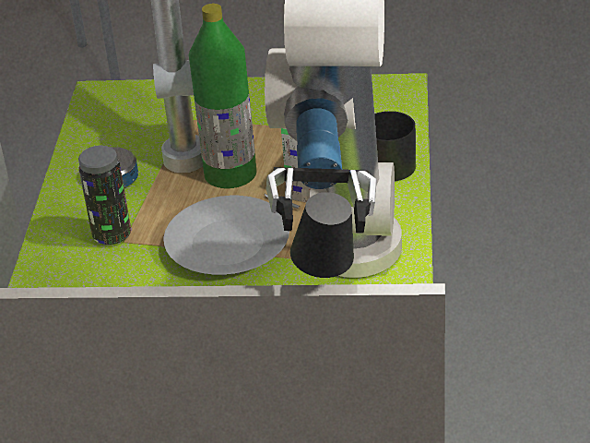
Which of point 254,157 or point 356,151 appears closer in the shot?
point 356,151

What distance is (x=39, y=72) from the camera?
165.65 inches

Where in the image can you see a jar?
(104, 195)

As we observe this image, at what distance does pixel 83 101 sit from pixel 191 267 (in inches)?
21.99

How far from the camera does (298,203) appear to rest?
223.1 centimetres

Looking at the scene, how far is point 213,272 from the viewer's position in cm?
207.8

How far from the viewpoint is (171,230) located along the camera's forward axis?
2168 mm

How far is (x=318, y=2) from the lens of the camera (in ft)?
5.645

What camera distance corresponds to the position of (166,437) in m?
1.890

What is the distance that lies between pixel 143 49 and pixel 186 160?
2.045m

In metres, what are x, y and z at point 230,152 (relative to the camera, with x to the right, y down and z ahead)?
(-0.103, -0.110, 2.231)

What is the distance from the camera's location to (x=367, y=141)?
6.287 feet

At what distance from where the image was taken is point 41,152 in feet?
12.695

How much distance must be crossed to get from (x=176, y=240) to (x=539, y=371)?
1.210 metres

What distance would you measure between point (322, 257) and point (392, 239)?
43.1cm

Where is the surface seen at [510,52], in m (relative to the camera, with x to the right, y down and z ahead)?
(0.640, -0.503, 4.126)

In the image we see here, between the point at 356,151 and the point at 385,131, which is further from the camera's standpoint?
the point at 385,131

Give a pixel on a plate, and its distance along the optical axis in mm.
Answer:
[225, 235], 2171 mm

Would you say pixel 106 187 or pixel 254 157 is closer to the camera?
pixel 106 187
